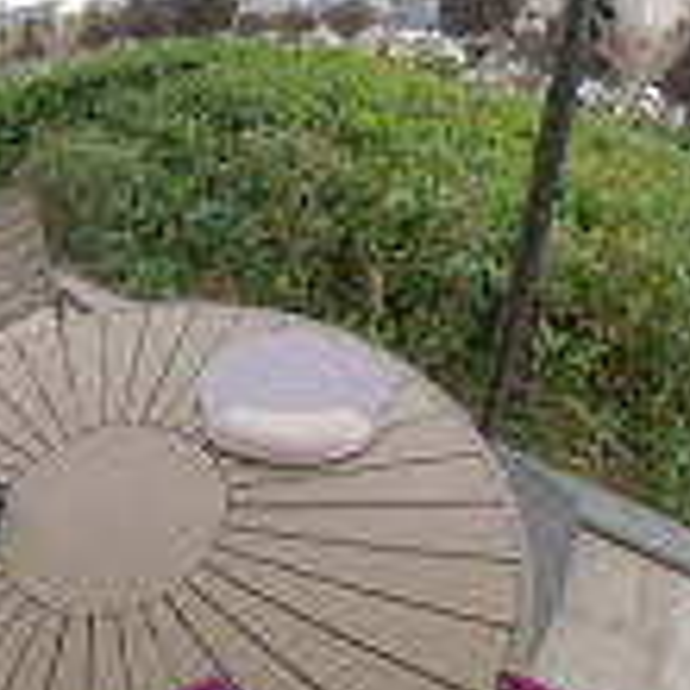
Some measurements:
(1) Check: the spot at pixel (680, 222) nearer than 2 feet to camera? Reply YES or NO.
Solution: NO
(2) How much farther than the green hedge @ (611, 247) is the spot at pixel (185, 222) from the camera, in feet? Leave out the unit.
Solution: 2.7
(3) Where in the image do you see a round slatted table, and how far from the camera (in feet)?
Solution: (203, 592), 1.3 feet
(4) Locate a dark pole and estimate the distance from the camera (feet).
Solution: (555, 122), 2.7 feet
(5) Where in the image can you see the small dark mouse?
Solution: not in frame
